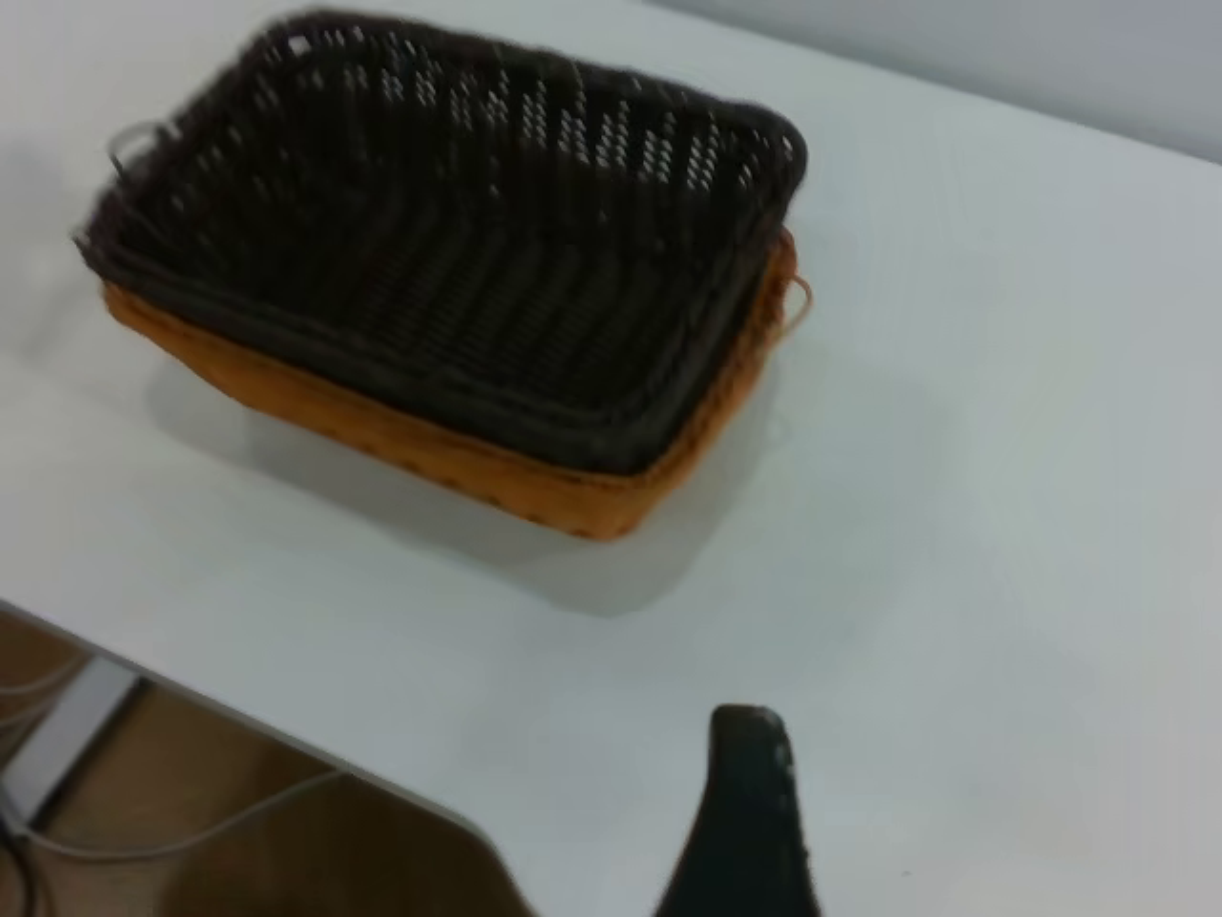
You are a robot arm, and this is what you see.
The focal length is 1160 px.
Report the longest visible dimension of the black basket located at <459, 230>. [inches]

Approx. 11.7 inches

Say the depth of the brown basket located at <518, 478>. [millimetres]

Approx. 517 millimetres

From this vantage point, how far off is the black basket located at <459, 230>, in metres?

Approx. 0.657 metres

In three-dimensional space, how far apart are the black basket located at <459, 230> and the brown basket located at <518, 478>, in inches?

Approx. 8.0 inches

